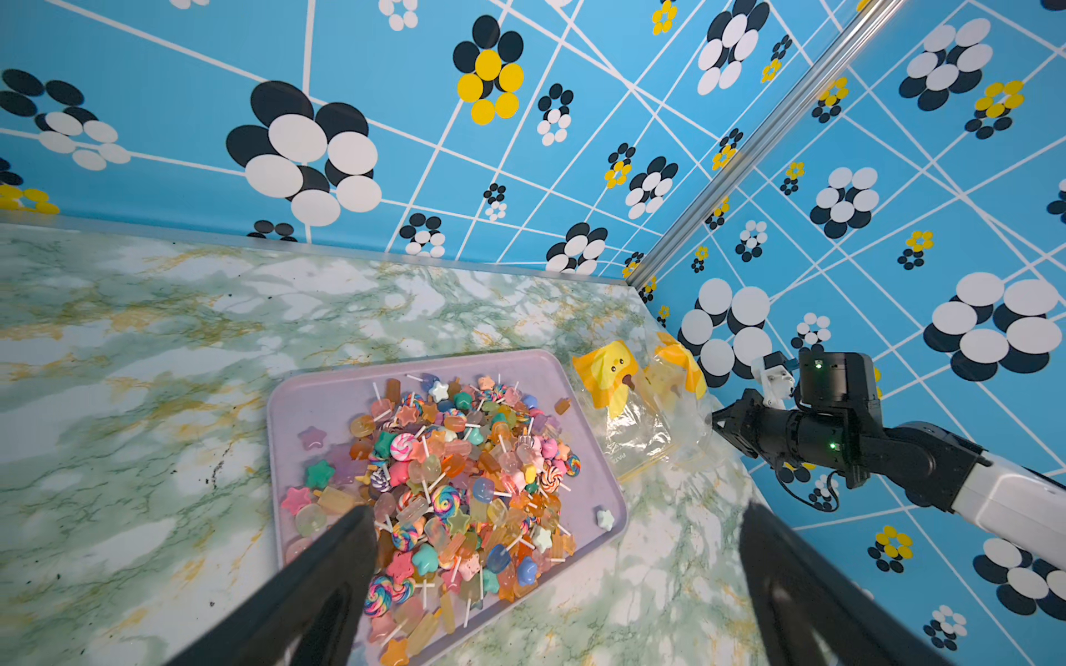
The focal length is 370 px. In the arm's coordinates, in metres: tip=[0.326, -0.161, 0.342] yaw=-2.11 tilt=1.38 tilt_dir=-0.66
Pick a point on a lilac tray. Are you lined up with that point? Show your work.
Lilac tray: at (323, 404)
Spot straight below the gripper: below the picture
Gap right in the picture ~ -0.088 m
Gap up in the picture ~ 0.204 m
Picture right, in the arm's axes = (cos(yaw), sin(yaw)) = (cos(-2.11), sin(-2.11)) = (-0.513, -0.858)
Picture up, in the arm's axes = (-sin(yaw), cos(yaw)) = (0.858, -0.513)
Move = gap right * picture right + gap up * picture up = -0.088 * (-0.513, -0.858) + 0.204 * (0.858, -0.513) = (0.220, -0.029) m
New position = tip + move = (0.326, -0.161) + (0.220, -0.029) = (0.546, -0.190) m
Distance to move = sqrt(0.220**2 + (-0.029)**2) = 0.222 m
Lined up (within 0.02 m)? 0.222 >= 0.02, so no
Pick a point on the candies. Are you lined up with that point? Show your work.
Candies: at (455, 483)
Spot straight below the gripper: below the picture
Gap right in the picture ~ 0.058 m
Gap up in the picture ~ 0.146 m
Picture right, in the arm's axes = (cos(yaw), sin(yaw)) = (cos(-2.11), sin(-2.11)) = (-0.513, -0.858)
Picture up, in the arm's axes = (-sin(yaw), cos(yaw)) = (0.858, -0.513)
Move = gap right * picture right + gap up * picture up = 0.058 * (-0.513, -0.858) + 0.146 * (0.858, -0.513) = (0.096, -0.125) m
New position = tip + move = (0.326, -0.161) + (0.096, -0.125) = (0.422, -0.286) m
Distance to move = sqrt(0.096**2 + (-0.125)**2) = 0.158 m
Lined up (within 0.02 m)? 0.158 >= 0.02, so no
